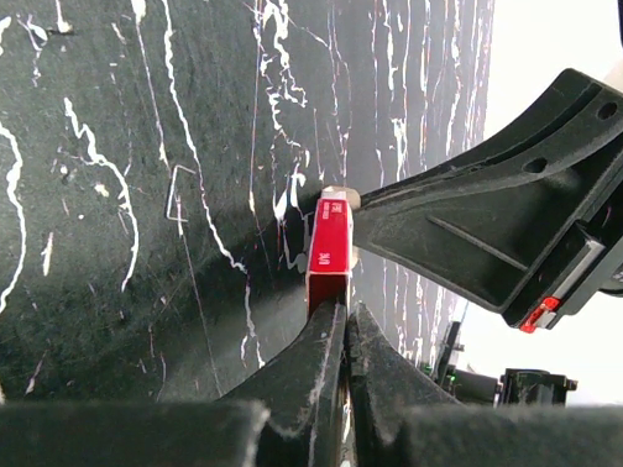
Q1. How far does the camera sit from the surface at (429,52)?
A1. I'd estimate 343 mm.

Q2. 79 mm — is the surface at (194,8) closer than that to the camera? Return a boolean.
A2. false

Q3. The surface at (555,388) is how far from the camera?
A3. 538 mm, roughly.

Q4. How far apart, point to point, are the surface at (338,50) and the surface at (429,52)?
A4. My estimate is 161 mm.

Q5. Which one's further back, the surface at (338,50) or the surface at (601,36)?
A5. The more distant is the surface at (601,36).

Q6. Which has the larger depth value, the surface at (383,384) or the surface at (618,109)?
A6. I'd go with the surface at (618,109).

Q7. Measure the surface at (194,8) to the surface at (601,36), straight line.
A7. The distance is about 645 mm.

